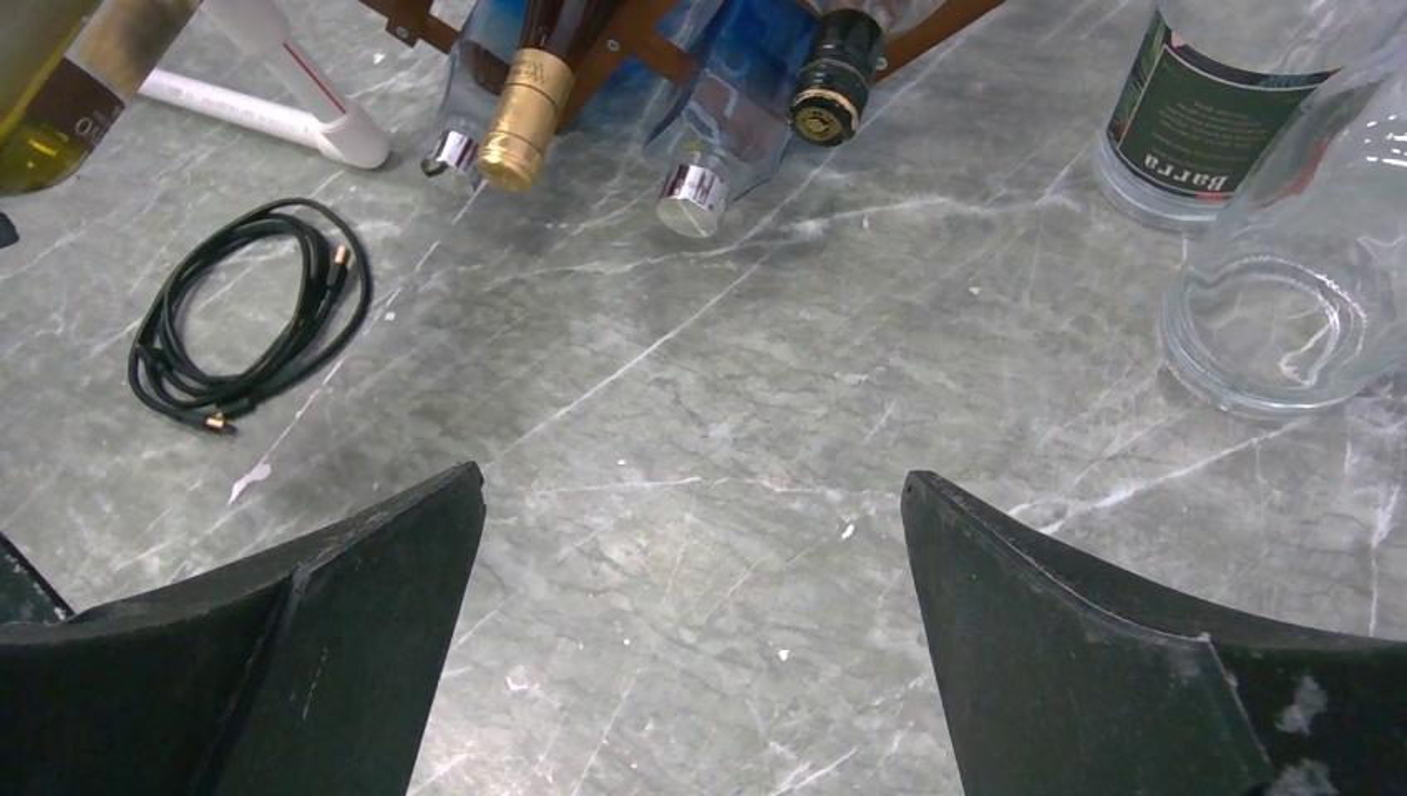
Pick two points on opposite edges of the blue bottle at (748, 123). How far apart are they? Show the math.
True size ≈ 6.1 cm
Opposite edges: (683, 89), (787, 143)
Apparent size = √((787 − 683)² + (143 − 89)²) = 117 px
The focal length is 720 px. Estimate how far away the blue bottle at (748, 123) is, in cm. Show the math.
Distance from the camera = focal length × true size / apparent size = 720 × 6.1 / 117 = 37.5 cm
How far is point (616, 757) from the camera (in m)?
0.343
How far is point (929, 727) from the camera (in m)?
0.322
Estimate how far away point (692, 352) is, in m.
0.422
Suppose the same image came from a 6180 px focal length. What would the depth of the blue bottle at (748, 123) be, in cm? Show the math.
Distance from the camera = focal length × true size / apparent size = 6180 × 6.1 / 117 = 322.2 cm
